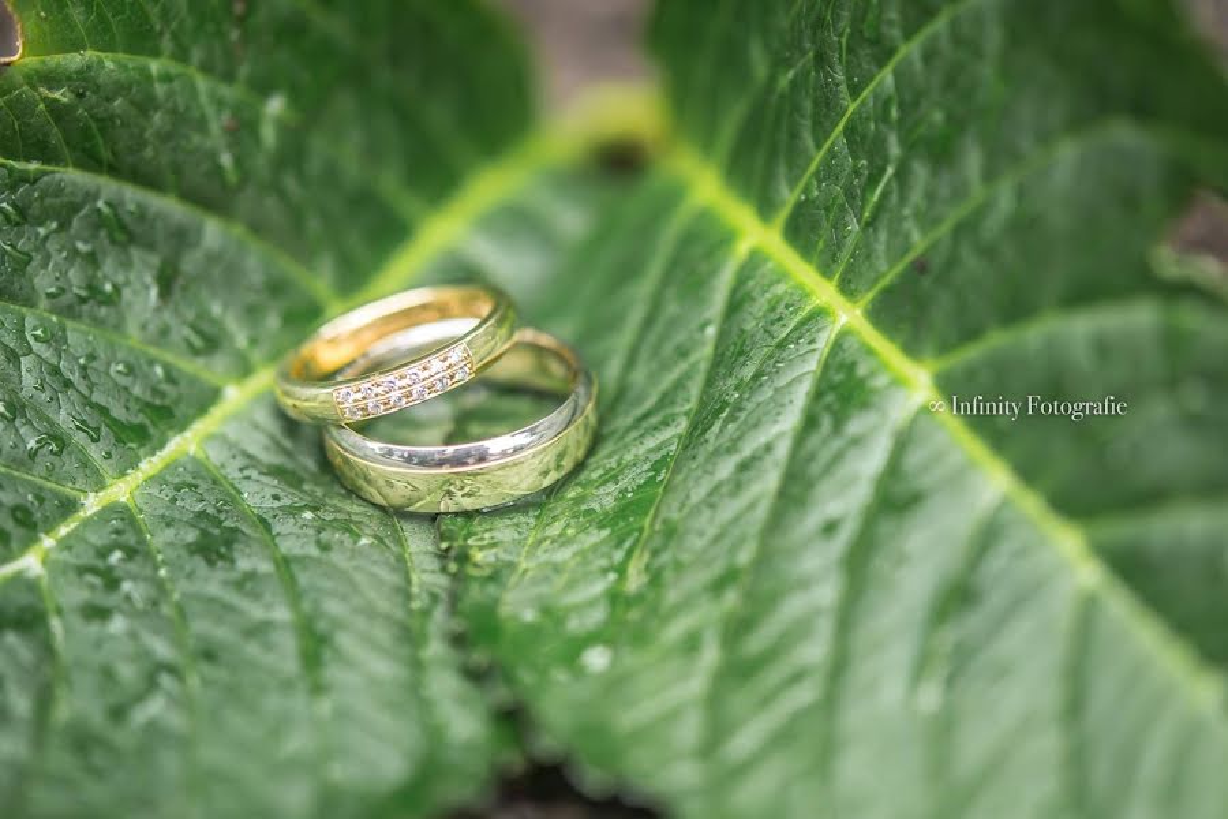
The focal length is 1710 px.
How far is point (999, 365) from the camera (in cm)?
11.8
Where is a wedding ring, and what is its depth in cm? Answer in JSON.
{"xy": [485, 456], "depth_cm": 13.6}
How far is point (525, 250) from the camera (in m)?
0.177
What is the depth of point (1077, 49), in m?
0.116
